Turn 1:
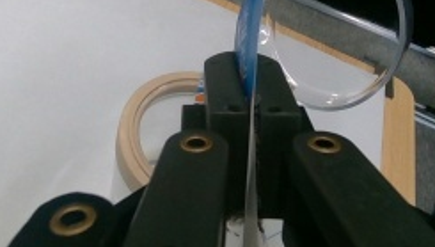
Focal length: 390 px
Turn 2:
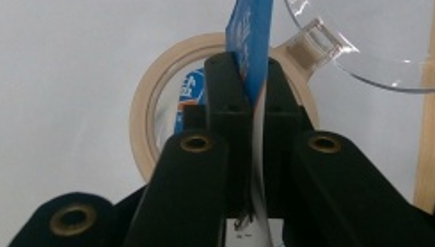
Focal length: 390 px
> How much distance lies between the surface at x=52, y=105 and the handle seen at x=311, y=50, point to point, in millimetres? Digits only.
163
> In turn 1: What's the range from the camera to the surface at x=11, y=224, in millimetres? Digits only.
235
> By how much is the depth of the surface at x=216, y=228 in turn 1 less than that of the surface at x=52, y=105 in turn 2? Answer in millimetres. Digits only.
180
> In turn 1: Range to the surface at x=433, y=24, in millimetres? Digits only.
1320
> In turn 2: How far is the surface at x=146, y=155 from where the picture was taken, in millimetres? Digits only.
151
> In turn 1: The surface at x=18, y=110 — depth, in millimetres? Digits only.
274
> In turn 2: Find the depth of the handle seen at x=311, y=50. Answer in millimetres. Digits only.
162
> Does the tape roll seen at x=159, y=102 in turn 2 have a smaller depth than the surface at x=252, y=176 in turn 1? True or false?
false
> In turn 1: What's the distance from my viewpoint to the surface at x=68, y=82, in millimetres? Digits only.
298
